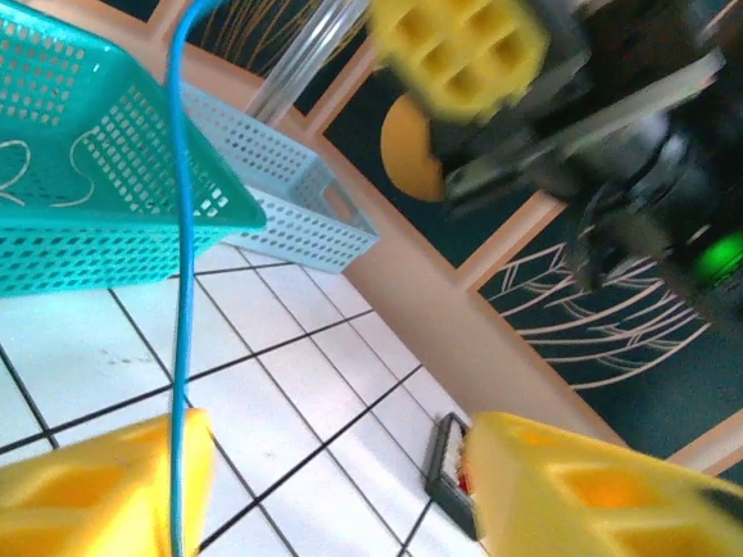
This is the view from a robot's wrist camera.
Along where the gripper points, the separation between its tips and the green basket seen at (48, 188) is 340mm.
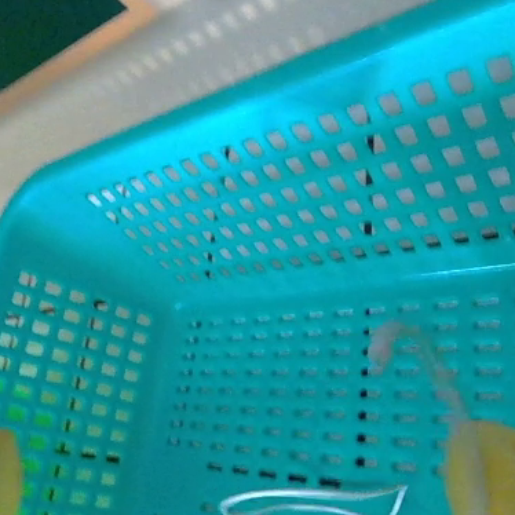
Along where the gripper points, the separation between its tips and the teal basket seen at (442, 172) is 110mm.
